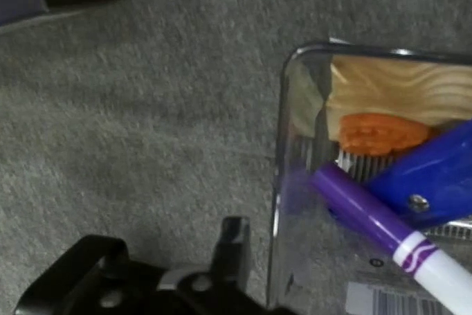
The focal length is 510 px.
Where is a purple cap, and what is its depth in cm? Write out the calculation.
Position in the image: (363, 212)
Opposite edges: (314, 173), (400, 243)
Size in the image = √((400 − 314)² + (243 − 173)²) = 111 px
True size ≈ 4.2 cm
Depth = focal length × true size / size in the image = 510 × 4.2 / 111 = 19.3 cm
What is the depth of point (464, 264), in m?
0.246
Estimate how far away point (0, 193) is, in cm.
28.0
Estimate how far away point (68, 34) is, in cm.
23.8
